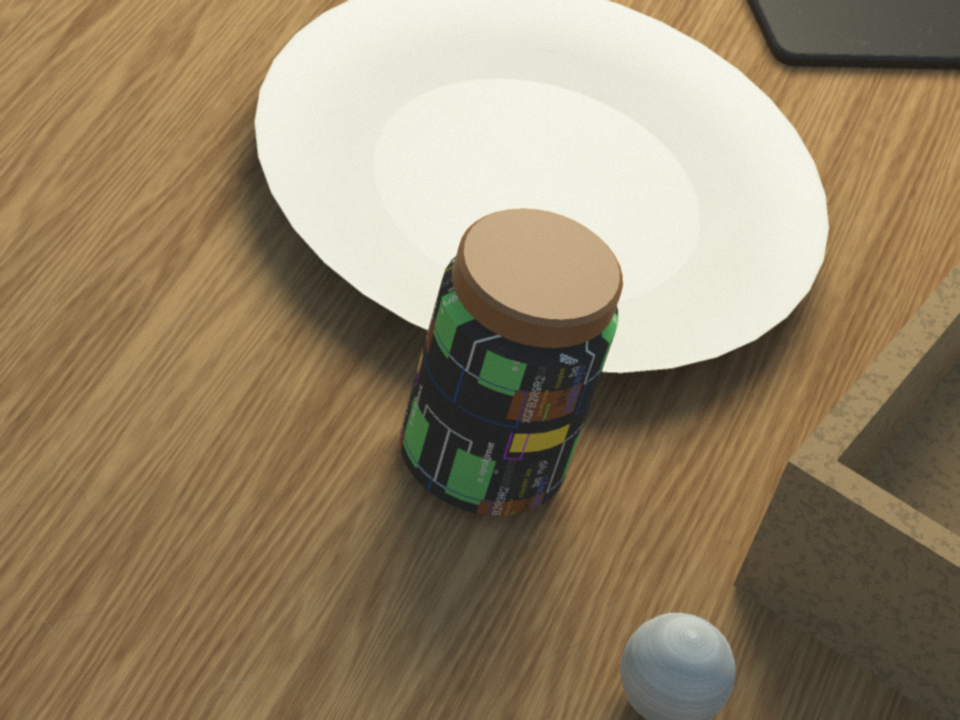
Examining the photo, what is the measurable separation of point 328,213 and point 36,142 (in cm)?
13.4

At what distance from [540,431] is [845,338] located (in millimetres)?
215

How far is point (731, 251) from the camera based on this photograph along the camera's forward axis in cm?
108.6

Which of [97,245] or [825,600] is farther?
[97,245]

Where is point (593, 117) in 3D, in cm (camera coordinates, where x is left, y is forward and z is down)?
(-5.4, 114.1, -11.5)

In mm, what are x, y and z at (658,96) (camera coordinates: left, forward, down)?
(-86, 1154, -127)

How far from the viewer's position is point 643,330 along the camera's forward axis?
103.3 centimetres

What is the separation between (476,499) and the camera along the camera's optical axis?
94.1 cm

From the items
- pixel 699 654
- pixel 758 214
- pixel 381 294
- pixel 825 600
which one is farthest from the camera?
pixel 758 214

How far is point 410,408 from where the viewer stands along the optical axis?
948 millimetres

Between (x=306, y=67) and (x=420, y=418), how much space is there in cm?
23.4

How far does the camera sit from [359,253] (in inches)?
40.36

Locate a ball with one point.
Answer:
[677,668]

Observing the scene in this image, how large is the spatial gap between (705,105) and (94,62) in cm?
29.0

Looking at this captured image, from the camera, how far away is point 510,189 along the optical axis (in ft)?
3.58

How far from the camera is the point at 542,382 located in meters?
0.90

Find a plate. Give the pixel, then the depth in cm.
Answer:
(552, 133), 112.6 cm

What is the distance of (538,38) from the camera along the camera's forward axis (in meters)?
1.16

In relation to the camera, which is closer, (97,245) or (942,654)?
(942,654)
